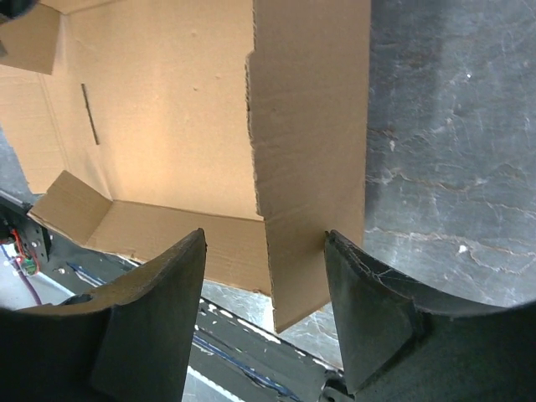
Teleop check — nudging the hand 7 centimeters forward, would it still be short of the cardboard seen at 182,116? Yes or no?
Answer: yes
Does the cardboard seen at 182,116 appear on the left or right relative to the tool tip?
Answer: left
